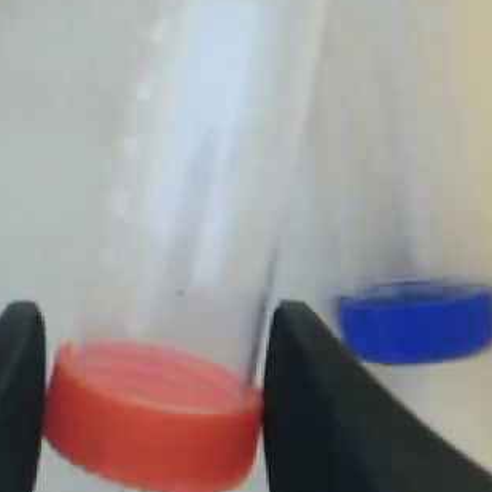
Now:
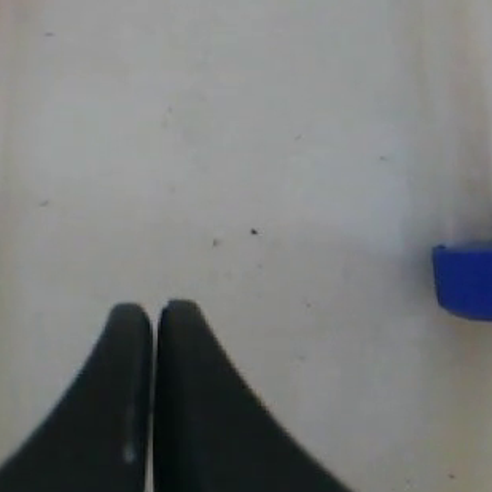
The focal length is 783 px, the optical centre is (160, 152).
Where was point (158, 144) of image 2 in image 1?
[83, 211]
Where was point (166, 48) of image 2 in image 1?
[86, 123]
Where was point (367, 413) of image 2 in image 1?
hidden
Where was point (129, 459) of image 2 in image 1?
on the gripper
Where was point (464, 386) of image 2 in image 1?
hidden
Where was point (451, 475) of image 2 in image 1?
out of view
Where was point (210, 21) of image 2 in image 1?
[126, 97]
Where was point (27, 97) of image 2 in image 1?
out of view
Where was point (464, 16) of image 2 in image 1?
[351, 86]
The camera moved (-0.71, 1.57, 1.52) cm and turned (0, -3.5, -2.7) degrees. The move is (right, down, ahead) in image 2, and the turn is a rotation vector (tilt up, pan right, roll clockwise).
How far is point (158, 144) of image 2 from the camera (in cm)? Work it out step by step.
Match in image 1: (83, 211)
Lens distortion: small
Without the rotation = (83, 211) rotated by (0, 3.5, 2.7) degrees = (128, 208)
Parallax in y = 208 - 144 = 64 px
Pixels from centre = 208 - 152 = 56 px
Depth = (focal length × move down - pixels from centre × move ahead) / parallax = (783 × 1.57 - 56 × 1.52) / 64 = (1229.31 - 85.12) / 64 = 1144.19 / 64 = 17.9 cm
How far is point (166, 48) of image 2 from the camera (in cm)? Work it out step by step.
Match in image 1: (86, 123)
Lens distortion: small
Without the rotation = (86, 123) rotated by (0, 3.5, 2.7) degrees = (135, 121)
Parallax in y = 121 - 48 = 73 px
Pixels from centre = 121 - 152 = -31 px
Depth = (focal length × move down - pixels from centre × move ahead) / parallax = (783 × 1.57 - (-31) × 1.52) / 73 = (1229.31 - (-47.12)) / 73 = 1276.43 / 73 = 17.5 cm
